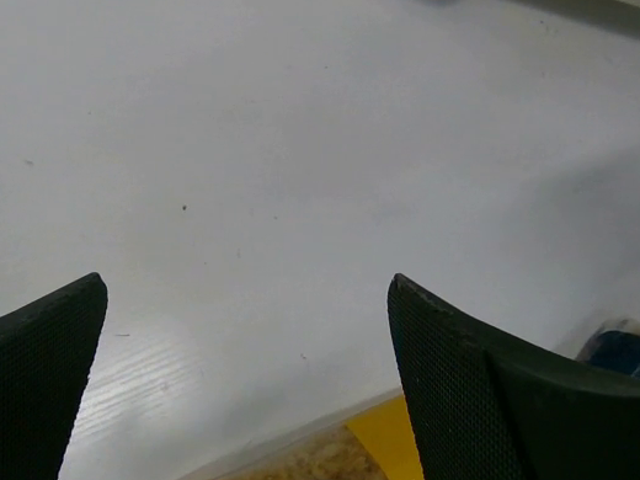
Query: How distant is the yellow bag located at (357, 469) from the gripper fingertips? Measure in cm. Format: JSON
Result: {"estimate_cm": 25.0}
